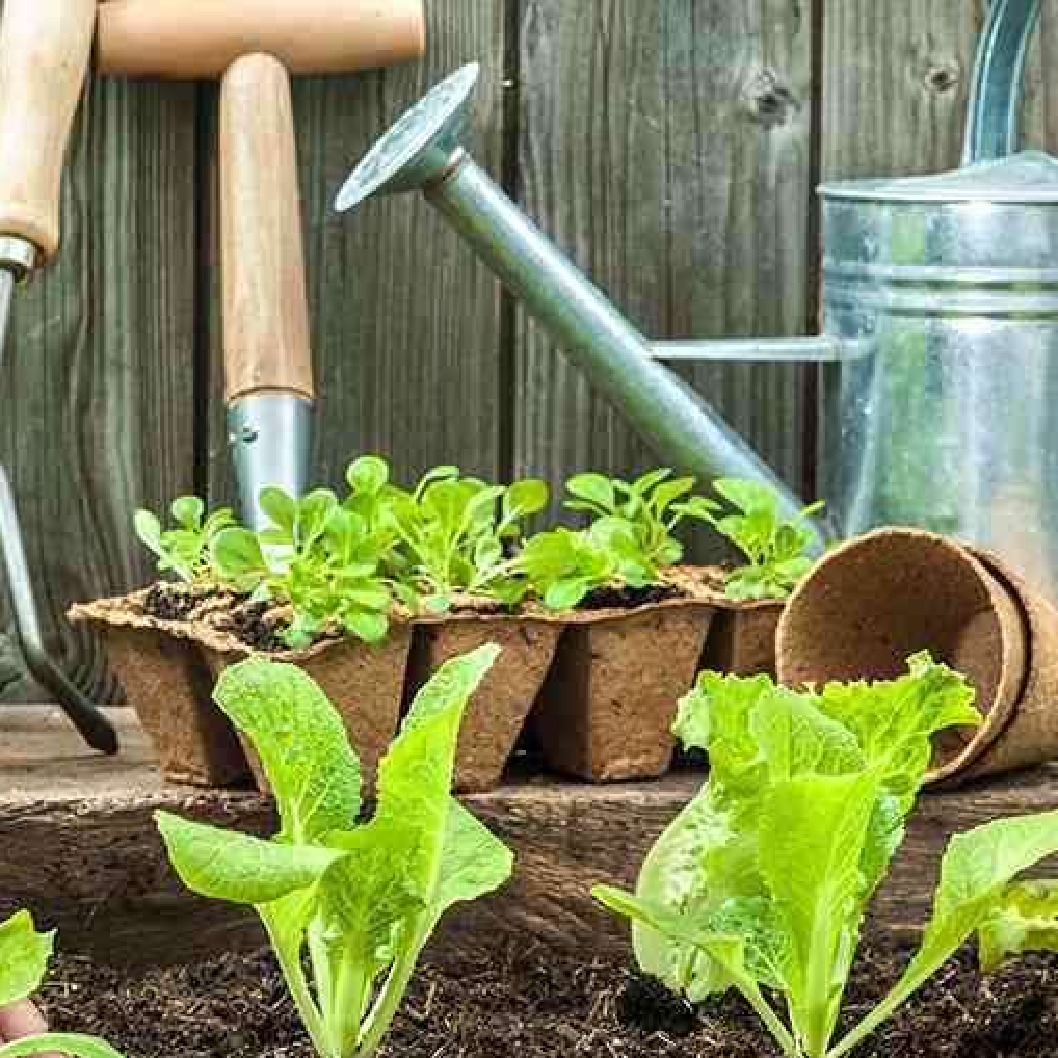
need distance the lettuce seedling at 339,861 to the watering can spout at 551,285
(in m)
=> 0.47
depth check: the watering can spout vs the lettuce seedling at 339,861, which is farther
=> watering can spout
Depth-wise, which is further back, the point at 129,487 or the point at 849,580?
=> point at 129,487
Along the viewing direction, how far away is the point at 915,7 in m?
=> 1.57
